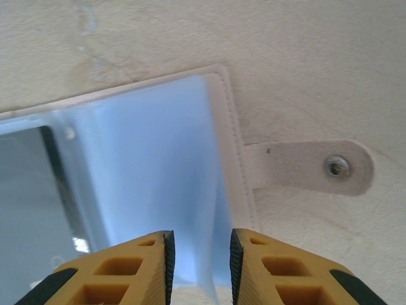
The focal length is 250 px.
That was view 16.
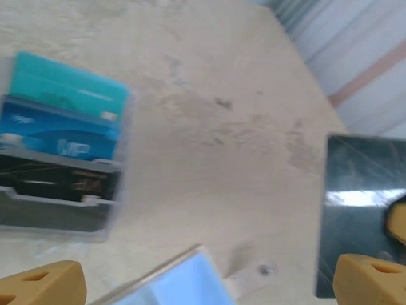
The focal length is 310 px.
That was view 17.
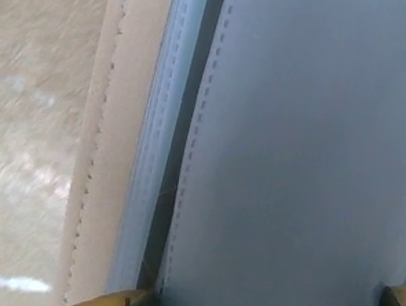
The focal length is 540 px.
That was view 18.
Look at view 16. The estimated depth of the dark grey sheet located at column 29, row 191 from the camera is 4.5 inches.
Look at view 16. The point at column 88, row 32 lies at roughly 4.6 inches from the camera.
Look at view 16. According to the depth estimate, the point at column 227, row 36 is 4.7 inches from the camera.
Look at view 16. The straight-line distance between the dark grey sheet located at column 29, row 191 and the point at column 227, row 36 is 4.6 inches.
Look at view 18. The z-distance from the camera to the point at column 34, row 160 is 4.4 inches.
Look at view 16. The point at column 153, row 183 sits 4.7 inches from the camera.
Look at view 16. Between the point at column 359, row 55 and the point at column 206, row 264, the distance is 5.2 inches.
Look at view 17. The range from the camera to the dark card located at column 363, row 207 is 6.3 inches.
